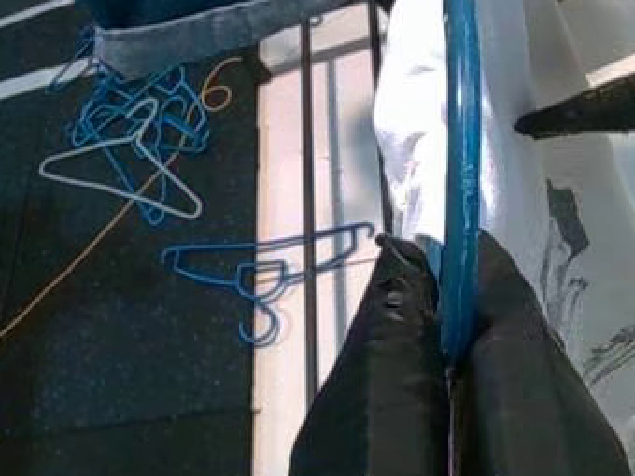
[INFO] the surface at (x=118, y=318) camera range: 1167 millimeters
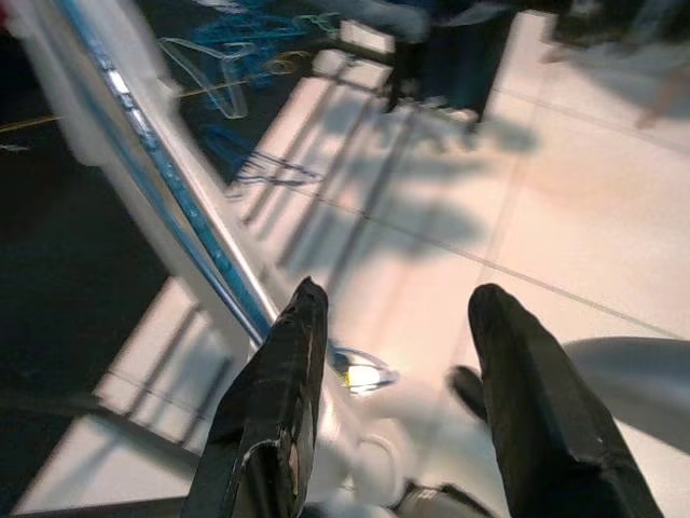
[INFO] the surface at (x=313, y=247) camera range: 1016 millimeters
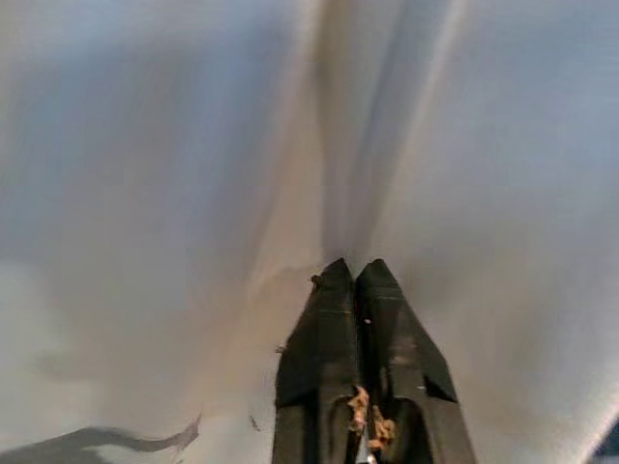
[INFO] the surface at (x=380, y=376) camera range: 69 millimeters
